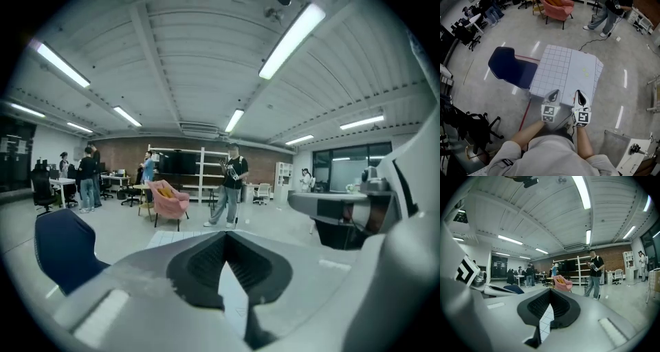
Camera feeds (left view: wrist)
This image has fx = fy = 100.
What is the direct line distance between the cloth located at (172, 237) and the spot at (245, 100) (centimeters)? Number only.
276.2

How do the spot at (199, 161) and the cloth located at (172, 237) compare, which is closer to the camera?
cloth located at (172, 237)

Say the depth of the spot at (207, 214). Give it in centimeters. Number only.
258.3

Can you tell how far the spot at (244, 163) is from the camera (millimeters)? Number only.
1854

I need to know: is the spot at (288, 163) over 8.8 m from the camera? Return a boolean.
false

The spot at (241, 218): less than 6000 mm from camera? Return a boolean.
true

